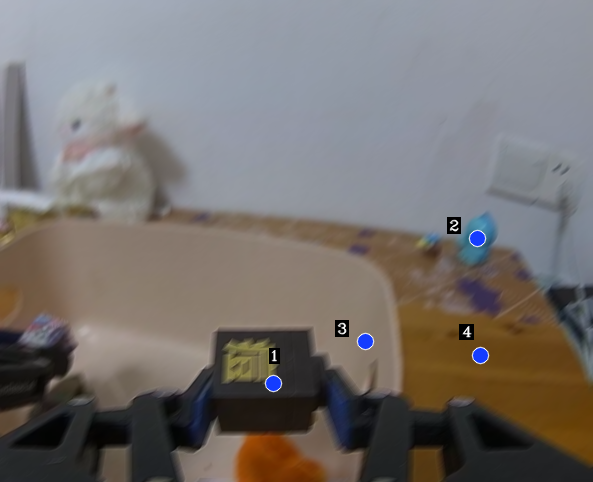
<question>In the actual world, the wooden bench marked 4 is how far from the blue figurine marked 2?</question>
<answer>198 millimeters</answer>
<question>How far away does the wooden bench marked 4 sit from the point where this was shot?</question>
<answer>338 millimeters</answer>
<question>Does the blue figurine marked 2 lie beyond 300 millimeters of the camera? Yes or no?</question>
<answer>yes</answer>
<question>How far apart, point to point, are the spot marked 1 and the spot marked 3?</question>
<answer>138 millimeters</answer>
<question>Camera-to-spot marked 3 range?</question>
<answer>244 millimeters</answer>
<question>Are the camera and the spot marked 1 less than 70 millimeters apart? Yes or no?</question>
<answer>no</answer>
